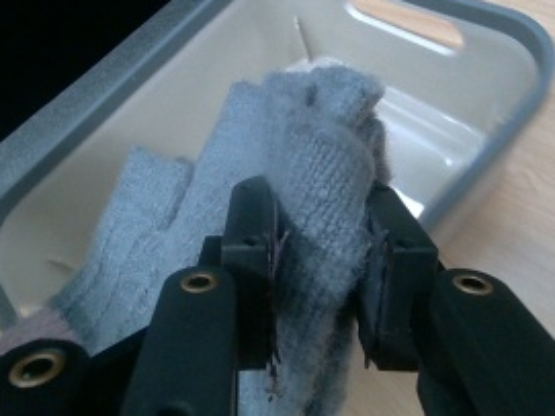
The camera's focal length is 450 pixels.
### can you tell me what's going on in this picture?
a black gripper is holding a grey knitted item over a light plastic tub with a grey rim, which sits on a wood-look surface.

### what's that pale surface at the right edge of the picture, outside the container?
a light wood-look surface

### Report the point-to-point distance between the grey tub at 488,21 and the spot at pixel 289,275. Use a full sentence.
In the real scene, the grey tub at 488,21 and the spot at pixel 289,275 are separated by 18.3 cm, point to point.

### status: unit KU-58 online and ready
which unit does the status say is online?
KU-58

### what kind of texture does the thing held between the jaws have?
a ribbed, fuzzy knit

